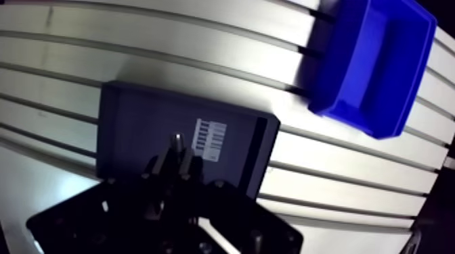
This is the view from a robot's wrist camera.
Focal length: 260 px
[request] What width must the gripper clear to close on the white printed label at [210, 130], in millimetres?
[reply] About 36 millimetres.
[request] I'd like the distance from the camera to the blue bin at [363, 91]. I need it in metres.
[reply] 0.307 metres or so.
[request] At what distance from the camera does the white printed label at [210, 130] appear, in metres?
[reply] The depth is 0.314 metres.
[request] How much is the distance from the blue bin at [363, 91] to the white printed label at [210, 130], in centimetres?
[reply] My estimate is 20.9 centimetres.
